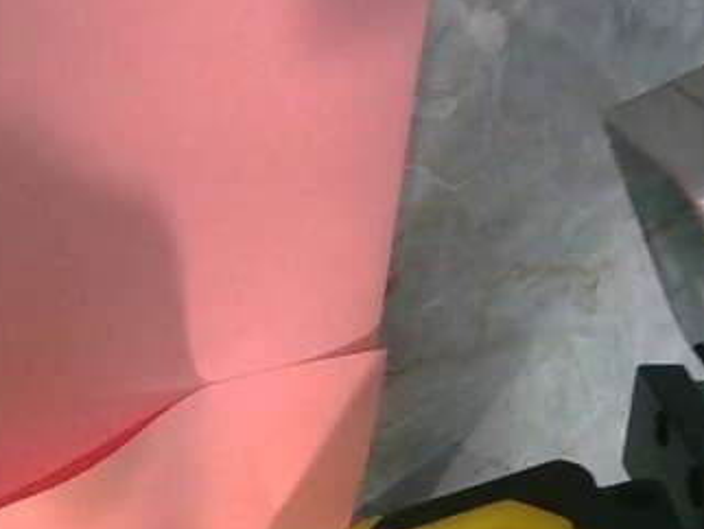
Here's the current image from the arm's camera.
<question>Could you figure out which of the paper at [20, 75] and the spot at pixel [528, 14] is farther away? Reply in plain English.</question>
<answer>The spot at pixel [528, 14] sits farther back.</answer>
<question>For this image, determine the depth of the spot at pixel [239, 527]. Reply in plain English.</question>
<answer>13.1 cm or so.</answer>
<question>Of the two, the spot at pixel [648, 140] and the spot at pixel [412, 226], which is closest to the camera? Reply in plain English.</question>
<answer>The spot at pixel [648, 140] is nearer the lens.</answer>
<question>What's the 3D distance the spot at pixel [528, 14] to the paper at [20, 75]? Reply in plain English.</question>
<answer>10.1 cm</answer>
